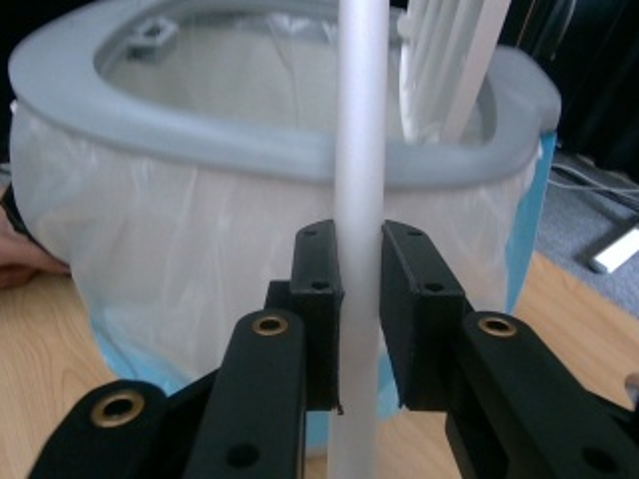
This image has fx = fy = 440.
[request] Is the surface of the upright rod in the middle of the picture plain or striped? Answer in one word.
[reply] Plain
[request] Who is nearer to the camera, the white handle bar seen at (358, 180) or the surface at (630, 322)?
[reply] the white handle bar seen at (358, 180)
[request] I'm trying to figure out if the surface at (98, 102) or the surface at (14, 278) is closer to the camera. Which?
[reply] the surface at (98, 102)
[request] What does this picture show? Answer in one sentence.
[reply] A black two-fingered gripper holds an upright white rod in front of a bin with a grey rim and a translucent liner, standing on a wood-grain surface.
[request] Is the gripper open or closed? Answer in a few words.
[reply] Closed around a white rod
